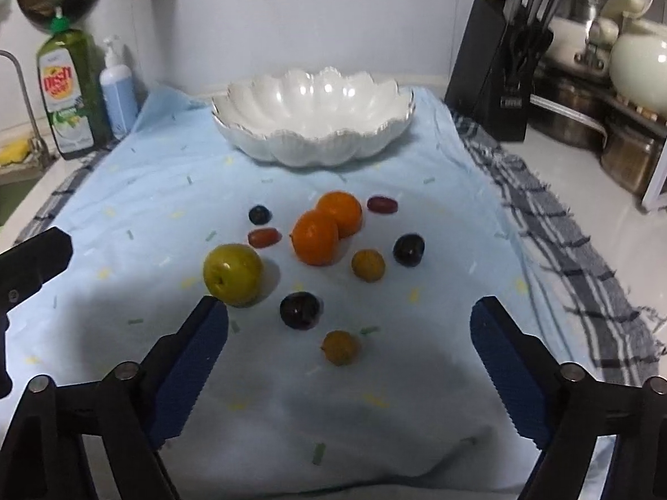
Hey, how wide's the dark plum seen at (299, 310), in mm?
Roughly 31 mm.
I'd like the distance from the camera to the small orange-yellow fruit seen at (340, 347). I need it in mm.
The small orange-yellow fruit seen at (340, 347) sits about 215 mm away.
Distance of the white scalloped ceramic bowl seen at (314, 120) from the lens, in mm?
544 mm or so.
